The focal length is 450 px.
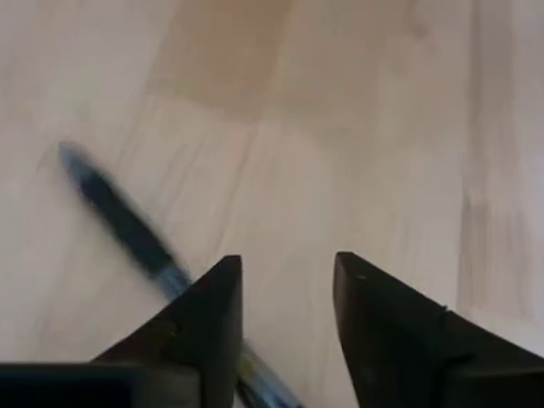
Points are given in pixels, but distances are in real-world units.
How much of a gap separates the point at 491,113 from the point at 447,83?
1.03 inches

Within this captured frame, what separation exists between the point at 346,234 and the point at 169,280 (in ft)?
0.233

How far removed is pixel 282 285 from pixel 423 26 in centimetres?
15.9

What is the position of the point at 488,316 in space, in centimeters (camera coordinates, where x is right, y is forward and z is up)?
(8.5, 18.2, -4.4)

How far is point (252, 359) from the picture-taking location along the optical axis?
0.146 meters

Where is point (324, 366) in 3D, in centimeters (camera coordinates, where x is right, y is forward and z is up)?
(1.8, 15.4, -5.5)

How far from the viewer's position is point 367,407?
3.41 inches

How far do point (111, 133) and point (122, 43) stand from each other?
4.2cm

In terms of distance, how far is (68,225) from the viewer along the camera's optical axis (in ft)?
0.470

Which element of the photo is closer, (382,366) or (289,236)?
(382,366)

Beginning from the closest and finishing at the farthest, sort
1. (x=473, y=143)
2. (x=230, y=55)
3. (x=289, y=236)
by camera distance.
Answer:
(x=289, y=236) < (x=230, y=55) < (x=473, y=143)

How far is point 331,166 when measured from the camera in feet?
0.604

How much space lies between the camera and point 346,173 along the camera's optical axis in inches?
7.30

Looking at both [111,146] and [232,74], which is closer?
[111,146]

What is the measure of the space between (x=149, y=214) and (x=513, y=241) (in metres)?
0.154

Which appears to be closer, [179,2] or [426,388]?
[426,388]

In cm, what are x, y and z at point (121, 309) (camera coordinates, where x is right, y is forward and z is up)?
(-4.8, 14.0, -3.4)

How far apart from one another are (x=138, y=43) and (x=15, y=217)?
8.5 cm

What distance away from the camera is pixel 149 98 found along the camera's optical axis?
6.67 inches

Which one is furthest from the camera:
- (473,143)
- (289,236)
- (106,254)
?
(473,143)

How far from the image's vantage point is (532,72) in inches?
9.67

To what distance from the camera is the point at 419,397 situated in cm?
6.8

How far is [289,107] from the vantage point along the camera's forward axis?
18.8cm
